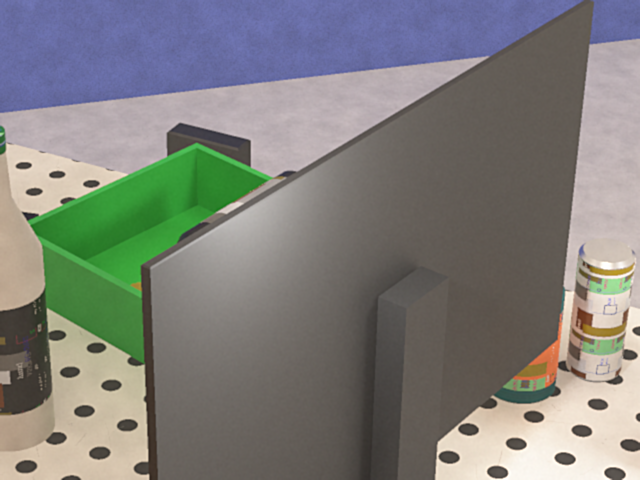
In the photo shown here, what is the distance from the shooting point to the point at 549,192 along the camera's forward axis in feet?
4.658

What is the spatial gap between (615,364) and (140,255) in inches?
20.44

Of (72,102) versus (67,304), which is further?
(72,102)

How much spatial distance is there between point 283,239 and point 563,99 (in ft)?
1.210

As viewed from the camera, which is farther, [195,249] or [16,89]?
[16,89]

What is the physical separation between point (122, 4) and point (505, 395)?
2697 millimetres

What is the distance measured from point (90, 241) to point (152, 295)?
0.799 metres

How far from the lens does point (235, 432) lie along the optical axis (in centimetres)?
114.1

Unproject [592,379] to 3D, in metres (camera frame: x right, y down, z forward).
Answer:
(0.260, 0.133, 1.628)

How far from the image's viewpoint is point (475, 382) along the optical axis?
4.671 feet

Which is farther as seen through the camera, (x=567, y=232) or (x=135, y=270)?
(x=135, y=270)

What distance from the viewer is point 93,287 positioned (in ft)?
5.438

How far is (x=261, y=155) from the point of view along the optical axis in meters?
3.999

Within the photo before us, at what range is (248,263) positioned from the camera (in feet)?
3.566

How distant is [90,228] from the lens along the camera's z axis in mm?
1792

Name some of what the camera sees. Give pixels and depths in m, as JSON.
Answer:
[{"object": "can", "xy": [600, 309], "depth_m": 1.588}]

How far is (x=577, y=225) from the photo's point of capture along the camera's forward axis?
12.280 ft

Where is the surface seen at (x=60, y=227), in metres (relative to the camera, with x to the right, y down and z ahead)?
(-0.267, -0.013, 1.758)
